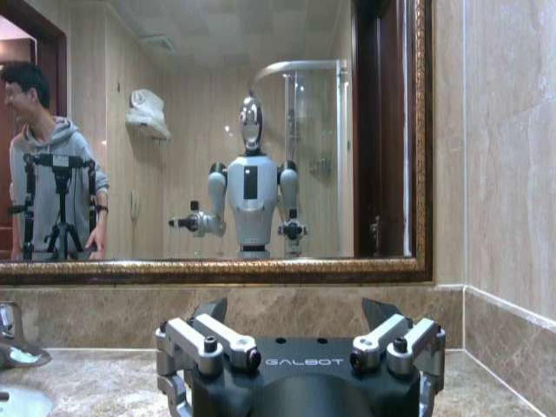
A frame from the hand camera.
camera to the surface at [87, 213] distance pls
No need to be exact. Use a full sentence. Looking through the camera, the surface at [87, 213] is about 1159 millimeters away.
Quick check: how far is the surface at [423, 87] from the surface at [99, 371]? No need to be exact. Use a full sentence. A string stretched from the surface at [423, 87] to the surface at [99, 371] would measure 938 millimeters.
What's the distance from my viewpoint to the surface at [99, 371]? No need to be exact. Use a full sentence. The surface at [99, 371] appears at a camera distance of 648 millimeters.
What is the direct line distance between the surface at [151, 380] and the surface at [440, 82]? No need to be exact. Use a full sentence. The vector from the surface at [151, 380] to the surface at [440, 82] has a length of 881 millimeters.
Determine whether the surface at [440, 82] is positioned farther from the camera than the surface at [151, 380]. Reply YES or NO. YES
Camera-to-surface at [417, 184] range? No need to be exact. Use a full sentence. Relative to the camera, the surface at [417, 184] sits at a depth of 721 millimeters.
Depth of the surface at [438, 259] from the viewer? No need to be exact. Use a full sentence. The camera sees the surface at [438, 259] at a depth of 732 millimeters.
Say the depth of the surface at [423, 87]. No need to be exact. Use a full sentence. The z-distance from the camera to the surface at [423, 87] is 718 millimeters.
